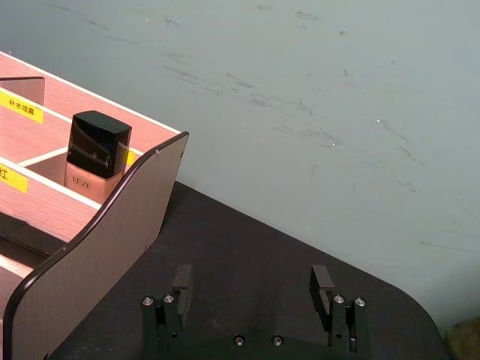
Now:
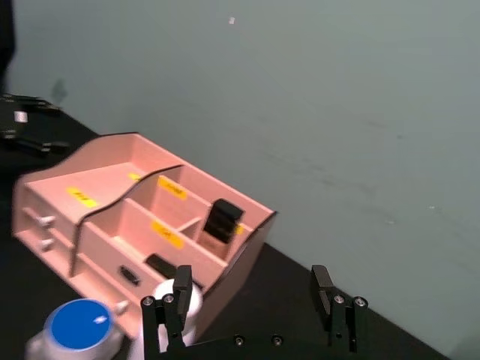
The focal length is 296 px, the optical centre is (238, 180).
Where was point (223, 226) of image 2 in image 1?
[96, 150]
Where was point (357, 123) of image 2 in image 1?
[288, 18]
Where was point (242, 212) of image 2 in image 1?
[128, 129]
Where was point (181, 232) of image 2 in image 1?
[29, 167]
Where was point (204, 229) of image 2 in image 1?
[68, 160]
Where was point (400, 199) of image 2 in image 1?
[342, 115]
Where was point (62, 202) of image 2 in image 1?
out of view
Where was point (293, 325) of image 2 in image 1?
[223, 281]
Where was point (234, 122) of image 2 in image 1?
[130, 31]
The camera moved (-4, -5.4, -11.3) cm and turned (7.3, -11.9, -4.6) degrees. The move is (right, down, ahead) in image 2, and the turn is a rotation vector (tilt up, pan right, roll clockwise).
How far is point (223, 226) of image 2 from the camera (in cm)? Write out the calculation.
Same point in image 1: (96, 150)
Lens distortion: small
Without the rotation = (96, 150) rotated by (-7.3, 11.9, 4.6) degrees = (167, 181)
Shift in x = 167 - 223 = -56 px
Pixels from centre = 167 - 238 = -71 px
Depth = (focal length * move right - pixels from centre * move ahead) / shift = (296 * (-4) - (-71) * (-11.3)) / (-56) = (-1184 - 802.3) / (-56) = -1986.3 / (-56) = 35.5 cm
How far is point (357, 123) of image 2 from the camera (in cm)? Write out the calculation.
Same point in image 1: (288, 18)
Lens distortion: small
Without the rotation = (288, 18) rotated by (-7.3, 11.9, 4.6) degrees = (361, 63)
Shift in y = 63 - 123 = -60 px
Pixels from centre = 63 - 180 = -117 px
Depth = (focal length * move down - pixels from centre * move ahead) / shift = (296 * (-5.4) - (-117) * (-11.3)) / (-60) = (-1598.4 - 1322.1) / (-60) = -2920.5 / (-60) = 48.7 cm
